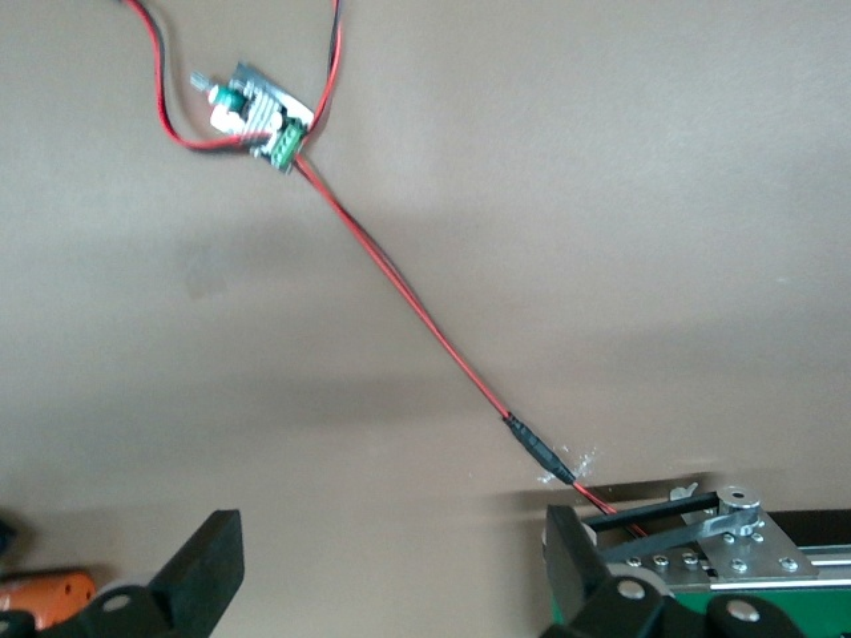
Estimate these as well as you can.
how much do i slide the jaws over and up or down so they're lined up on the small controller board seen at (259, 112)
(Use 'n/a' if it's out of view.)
0.080 meters to the left and 0.165 meters up in the gripper's frame.
